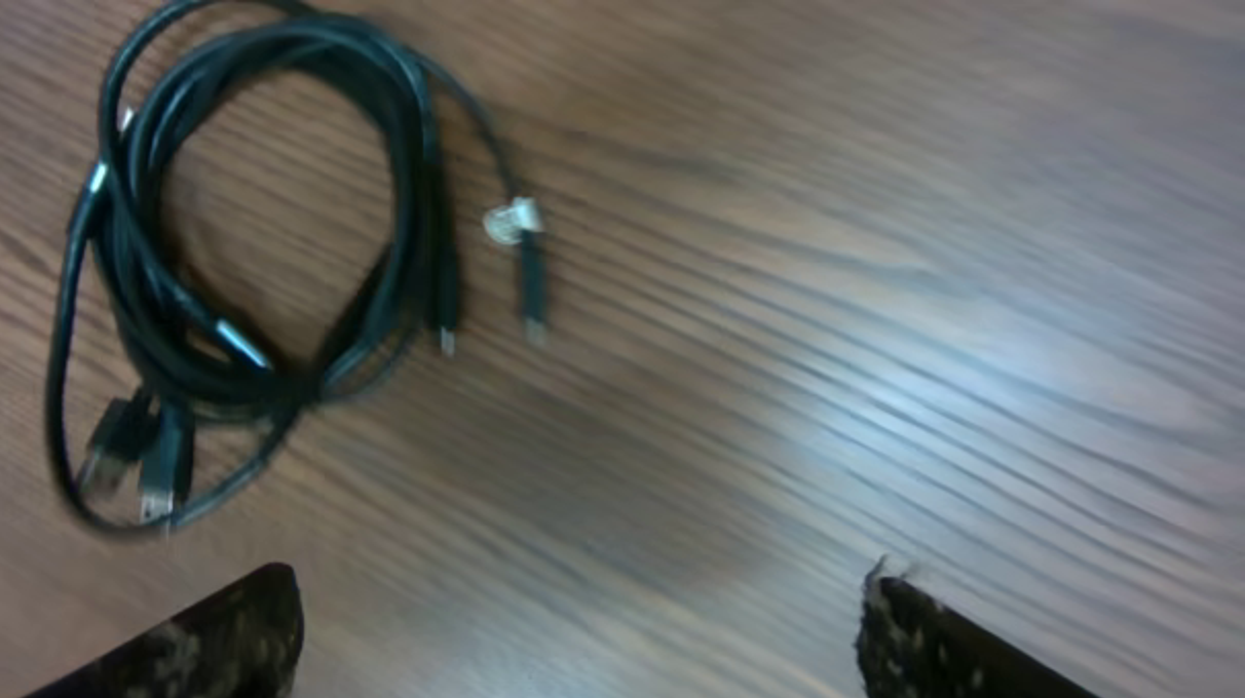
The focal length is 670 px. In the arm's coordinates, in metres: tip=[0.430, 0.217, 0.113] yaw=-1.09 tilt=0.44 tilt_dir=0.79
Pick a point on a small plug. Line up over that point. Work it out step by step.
Small plug: pixel (169, 458)
Spot straight below the gripper: (639, 465)
Gap right in the picture ≈ -0.160 m
Gap up in the picture ≈ -0.004 m
Picture right, in the arm's axes = (cos(yaw), sin(yaw)) = (cos(-1.09), sin(-1.09)) = (0.462, -0.887)
Picture up, in the arm's axes = (-sin(yaw), cos(yaw)) = (0.887, 0.462)
Move = gap right · picture right + gap up · picture up = -0.160 · (0.462, -0.887) + (-0.004) · (0.887, 0.462) = (-0.077, 0.140) m
Goal = tip + move = (0.430, 0.217) + (-0.077, 0.140) = (0.353, 0.357) m
Distance to move = √((-0.077)² + 0.140²) = 0.160 m
Already lined up (within 0.02 m)? 0.160 ≥ 0.02, so no
